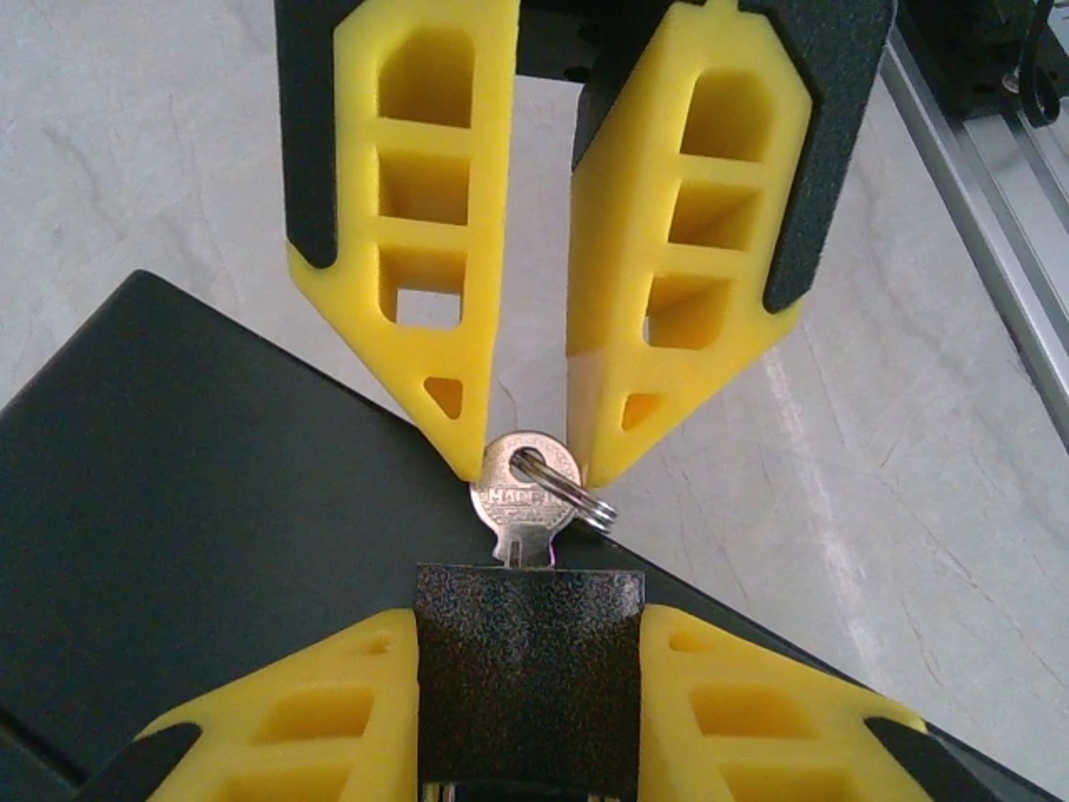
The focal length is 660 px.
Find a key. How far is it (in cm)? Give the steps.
Location: (521, 510)
Endpoints: (473, 499), (562, 499)
Size in the image = 562 − 473 = 89 px
Actual size ≈ 1.3 cm
Distance = focal length × actual size ÷ size in the image = 660 × 1.3 ÷ 89 = 9.6 cm
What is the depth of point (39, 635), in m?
0.101
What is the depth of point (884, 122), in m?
0.348
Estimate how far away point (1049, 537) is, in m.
0.274
